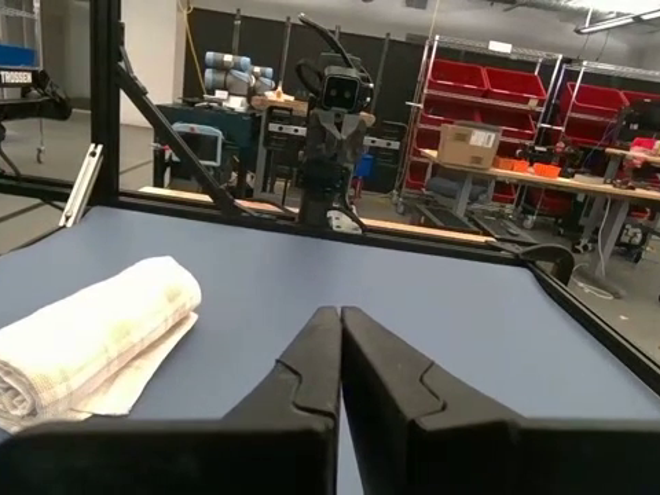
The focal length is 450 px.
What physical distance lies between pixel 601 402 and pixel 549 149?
3364 mm

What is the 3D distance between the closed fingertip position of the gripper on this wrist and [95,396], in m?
0.275

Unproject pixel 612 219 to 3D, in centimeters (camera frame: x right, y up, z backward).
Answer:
(202.8, 20.3, -336.2)

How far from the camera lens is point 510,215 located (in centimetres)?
375.6

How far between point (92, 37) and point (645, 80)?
5.139 m

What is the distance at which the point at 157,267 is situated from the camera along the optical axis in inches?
15.66

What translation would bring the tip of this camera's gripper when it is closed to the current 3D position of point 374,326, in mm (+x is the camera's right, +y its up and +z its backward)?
(7, 2, 13)

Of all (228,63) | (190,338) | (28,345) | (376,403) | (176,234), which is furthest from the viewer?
(228,63)

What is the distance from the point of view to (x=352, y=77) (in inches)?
22.81

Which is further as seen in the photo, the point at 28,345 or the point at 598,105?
the point at 598,105

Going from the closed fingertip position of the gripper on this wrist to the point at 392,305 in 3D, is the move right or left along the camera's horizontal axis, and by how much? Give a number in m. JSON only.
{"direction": "right", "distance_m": 0.073}

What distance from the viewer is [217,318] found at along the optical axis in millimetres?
455

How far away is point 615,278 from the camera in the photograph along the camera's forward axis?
3374 millimetres

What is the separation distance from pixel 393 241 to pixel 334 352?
691 millimetres

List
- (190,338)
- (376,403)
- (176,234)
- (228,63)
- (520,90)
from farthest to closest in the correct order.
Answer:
(520,90) > (228,63) > (176,234) > (190,338) > (376,403)

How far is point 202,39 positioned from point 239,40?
32.1cm

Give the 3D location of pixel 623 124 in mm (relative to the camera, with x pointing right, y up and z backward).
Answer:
(2494, 1050, -3986)

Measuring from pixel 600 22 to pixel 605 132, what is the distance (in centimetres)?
125.7

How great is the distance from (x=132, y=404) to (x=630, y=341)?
52.7 centimetres

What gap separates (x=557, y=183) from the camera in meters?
2.996

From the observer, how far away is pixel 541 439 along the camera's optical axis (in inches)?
1.47

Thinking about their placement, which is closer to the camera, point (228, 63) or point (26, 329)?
point (26, 329)

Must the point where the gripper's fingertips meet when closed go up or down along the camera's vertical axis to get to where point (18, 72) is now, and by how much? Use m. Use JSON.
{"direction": "up", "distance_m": 0.356}

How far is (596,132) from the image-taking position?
4.043m

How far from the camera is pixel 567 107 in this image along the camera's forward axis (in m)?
4.033

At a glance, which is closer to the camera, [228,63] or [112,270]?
[112,270]

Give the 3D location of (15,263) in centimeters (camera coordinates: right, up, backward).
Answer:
(-36.2, -1.8, -48.5)
